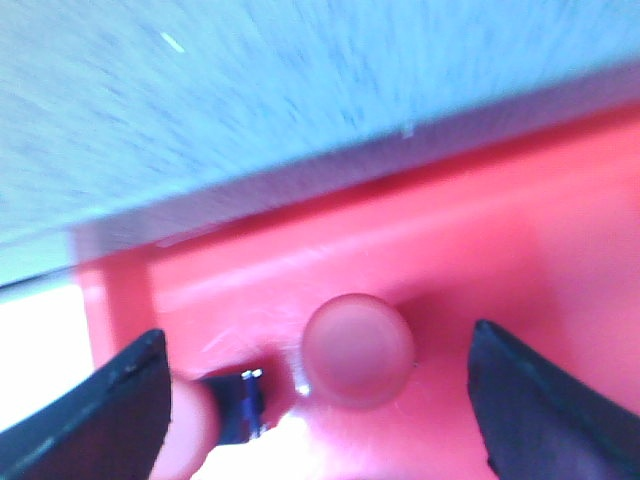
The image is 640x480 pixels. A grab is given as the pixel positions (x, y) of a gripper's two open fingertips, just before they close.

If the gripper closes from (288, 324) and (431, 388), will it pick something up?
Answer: Yes

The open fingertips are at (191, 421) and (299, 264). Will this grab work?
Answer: No

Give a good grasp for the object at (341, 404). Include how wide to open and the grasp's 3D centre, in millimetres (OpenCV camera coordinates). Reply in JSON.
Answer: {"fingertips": [[327, 277], [397, 426]], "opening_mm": 61, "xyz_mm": [17, 46, 189]}

